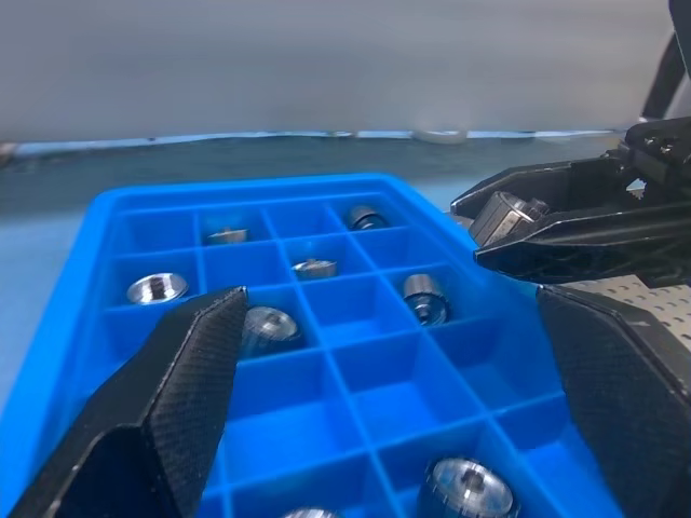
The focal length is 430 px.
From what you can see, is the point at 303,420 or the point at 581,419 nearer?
the point at 581,419

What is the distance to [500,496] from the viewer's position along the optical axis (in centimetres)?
15.5

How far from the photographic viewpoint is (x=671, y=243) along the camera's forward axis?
142 mm

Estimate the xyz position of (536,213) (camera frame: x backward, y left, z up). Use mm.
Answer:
(-168, -76, 19)

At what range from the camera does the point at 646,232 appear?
0.143m

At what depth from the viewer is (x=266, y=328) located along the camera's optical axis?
0.758 ft

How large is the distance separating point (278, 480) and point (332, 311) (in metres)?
0.125

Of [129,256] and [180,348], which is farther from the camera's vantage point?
[129,256]

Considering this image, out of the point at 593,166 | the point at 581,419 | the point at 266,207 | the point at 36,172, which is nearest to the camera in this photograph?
the point at 581,419

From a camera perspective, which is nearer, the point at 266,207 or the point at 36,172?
the point at 266,207

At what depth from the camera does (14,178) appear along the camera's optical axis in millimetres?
477

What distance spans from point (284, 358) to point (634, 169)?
176mm

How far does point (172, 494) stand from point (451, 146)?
690 mm

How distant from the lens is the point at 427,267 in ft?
0.899

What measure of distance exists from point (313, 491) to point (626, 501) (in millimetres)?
115

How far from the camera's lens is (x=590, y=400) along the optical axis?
0.081 metres

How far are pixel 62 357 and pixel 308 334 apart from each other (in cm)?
11.3

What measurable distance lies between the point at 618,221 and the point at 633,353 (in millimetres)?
98

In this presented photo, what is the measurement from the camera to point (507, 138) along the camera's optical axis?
2.490 feet

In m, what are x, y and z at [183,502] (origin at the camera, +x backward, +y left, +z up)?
(-0.065, 0.025, -0.037)

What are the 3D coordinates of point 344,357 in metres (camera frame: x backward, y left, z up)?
(-0.216, 0.001, -0.049)

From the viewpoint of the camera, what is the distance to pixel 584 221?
0.480 feet

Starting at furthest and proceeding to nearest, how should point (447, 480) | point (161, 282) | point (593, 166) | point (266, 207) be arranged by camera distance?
point (266, 207) > point (161, 282) > point (593, 166) > point (447, 480)
